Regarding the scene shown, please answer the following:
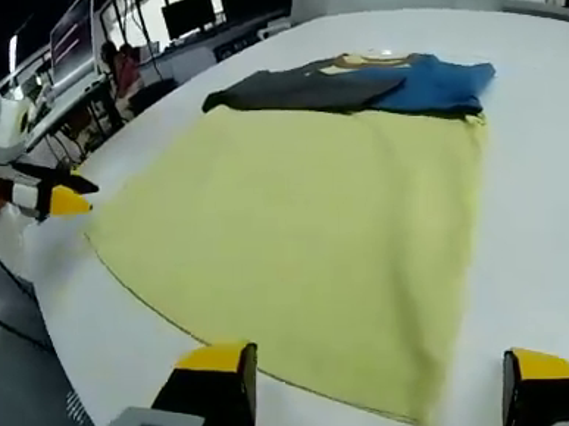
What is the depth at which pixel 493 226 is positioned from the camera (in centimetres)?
14.5

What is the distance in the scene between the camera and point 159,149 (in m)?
0.41

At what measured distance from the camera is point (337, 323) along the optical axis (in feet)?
0.46

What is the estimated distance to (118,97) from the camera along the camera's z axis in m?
2.88

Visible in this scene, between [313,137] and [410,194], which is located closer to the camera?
[410,194]

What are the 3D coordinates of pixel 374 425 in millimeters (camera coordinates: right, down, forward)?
(30, 86, 100)

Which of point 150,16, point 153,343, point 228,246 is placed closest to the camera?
point 153,343

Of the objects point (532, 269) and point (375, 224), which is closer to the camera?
point (532, 269)

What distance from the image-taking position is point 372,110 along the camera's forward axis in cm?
28.4

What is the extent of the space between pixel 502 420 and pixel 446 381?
0.03 meters

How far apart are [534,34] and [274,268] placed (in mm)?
689

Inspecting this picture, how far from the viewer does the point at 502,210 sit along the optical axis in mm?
150

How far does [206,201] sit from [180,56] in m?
2.39

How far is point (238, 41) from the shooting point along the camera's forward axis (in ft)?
6.99

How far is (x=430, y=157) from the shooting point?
20.4 centimetres

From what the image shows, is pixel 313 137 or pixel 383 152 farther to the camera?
pixel 313 137

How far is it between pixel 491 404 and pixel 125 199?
0.37 meters

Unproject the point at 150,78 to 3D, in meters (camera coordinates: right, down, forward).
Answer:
(-1.309, -1.180, 2.485)

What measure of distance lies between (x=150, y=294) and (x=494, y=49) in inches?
22.02

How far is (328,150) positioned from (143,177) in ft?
0.76

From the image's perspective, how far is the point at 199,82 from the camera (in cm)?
66.6

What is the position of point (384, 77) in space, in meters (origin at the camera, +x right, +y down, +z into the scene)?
(0.114, -0.167, 0.336)

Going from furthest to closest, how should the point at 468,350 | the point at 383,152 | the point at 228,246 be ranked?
the point at 383,152, the point at 228,246, the point at 468,350
